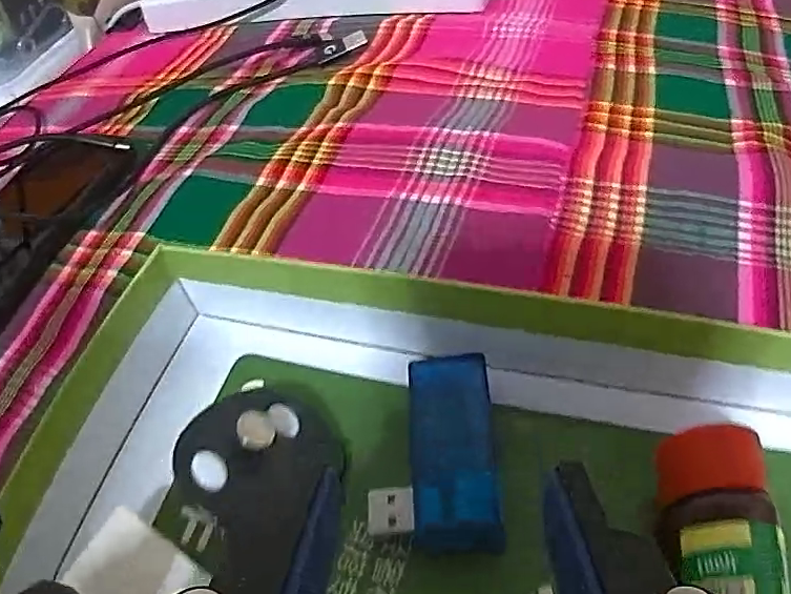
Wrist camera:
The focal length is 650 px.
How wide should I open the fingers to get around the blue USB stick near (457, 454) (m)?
0.022 meters
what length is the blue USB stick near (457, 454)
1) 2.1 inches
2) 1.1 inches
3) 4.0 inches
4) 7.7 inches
1
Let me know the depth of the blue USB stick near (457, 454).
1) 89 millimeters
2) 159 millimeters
2
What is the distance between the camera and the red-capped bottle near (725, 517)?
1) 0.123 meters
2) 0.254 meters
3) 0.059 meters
1
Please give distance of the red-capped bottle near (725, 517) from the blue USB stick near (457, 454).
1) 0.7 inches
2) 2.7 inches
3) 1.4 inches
2
